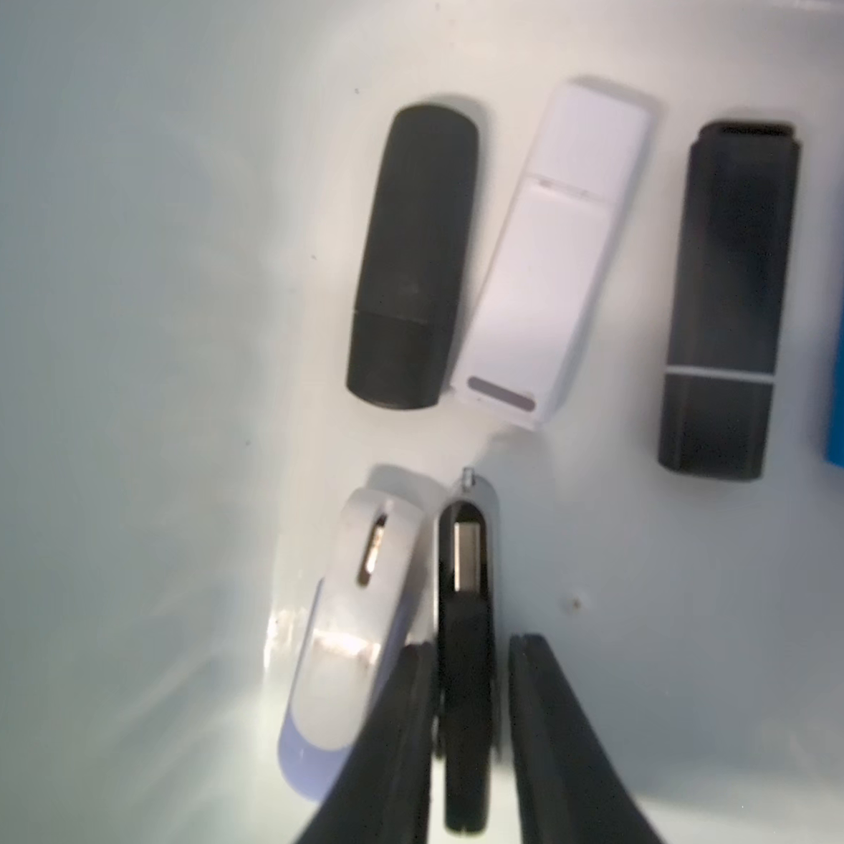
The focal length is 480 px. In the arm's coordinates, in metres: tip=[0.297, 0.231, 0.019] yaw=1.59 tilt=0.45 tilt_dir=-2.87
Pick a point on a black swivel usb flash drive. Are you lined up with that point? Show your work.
Black swivel usb flash drive: at (465, 666)
Going straight down, the gripper lands at: (464, 684)
Gap right in the image ≈ 0.001 m
Gap up in the image ≈ 0.008 m
Image right, in the arm's axes = (cos(yaw), sin(yaw)) = (cos(1.59), sin(1.59)) = (-0.019, 1.000)
Image up, in the arm's axes = (-sin(yaw), cos(yaw)) = (-1.000, -0.019)
Move = gap right * image right + gap up * image up = 0.001 * (-0.019, 1.000) + 0.008 * (-1.000, -0.019) = (-0.008, 0.001) m
Goal = tip + move = (0.297, 0.231) + (-0.008, 0.001) = (0.289, 0.232) m
Length of the move = sqrt((-0.008)^2 + 0.001^2) = 0.008 m
Lined up (within 0.02 m)? 0.008 < 0.02, so yes
